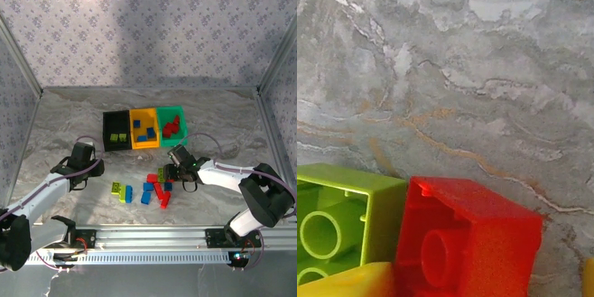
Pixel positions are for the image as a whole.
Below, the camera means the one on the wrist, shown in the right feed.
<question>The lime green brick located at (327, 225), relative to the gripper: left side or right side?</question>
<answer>That's left.</answer>
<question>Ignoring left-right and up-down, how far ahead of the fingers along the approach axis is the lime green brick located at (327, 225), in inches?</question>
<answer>0.4 inches in the pointing direction.</answer>
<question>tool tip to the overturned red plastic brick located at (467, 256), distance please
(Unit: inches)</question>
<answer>Something like 0.8 inches.</answer>
